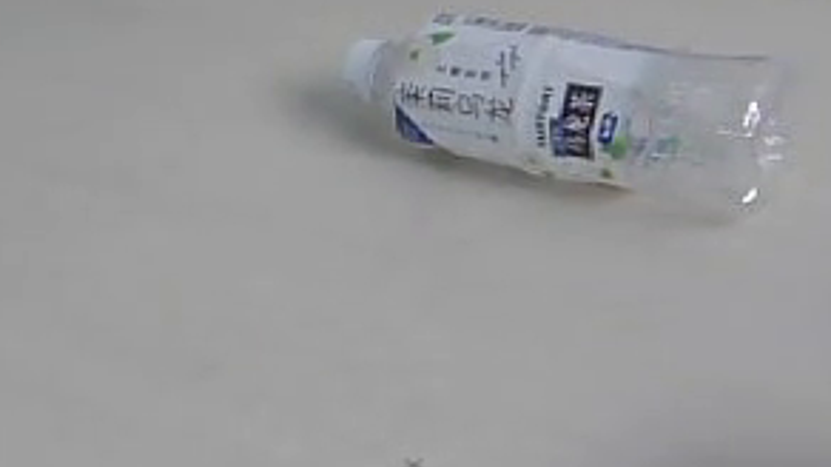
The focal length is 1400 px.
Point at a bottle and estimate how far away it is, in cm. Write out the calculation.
Position in the image: (550, 103)
Endpoints: (346, 76), (783, 141)
Size in pixels = sqrt((783 - 346)**2 + (141 - 76)**2) = 442 px
Physical size ~ 20.4 cm
Depth = focal length * physical size / size in pixels = 1400 * 20.4 / 442 = 64.6 cm
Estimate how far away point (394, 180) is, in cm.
65.9
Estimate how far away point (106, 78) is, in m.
0.773
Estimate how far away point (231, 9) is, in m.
0.800
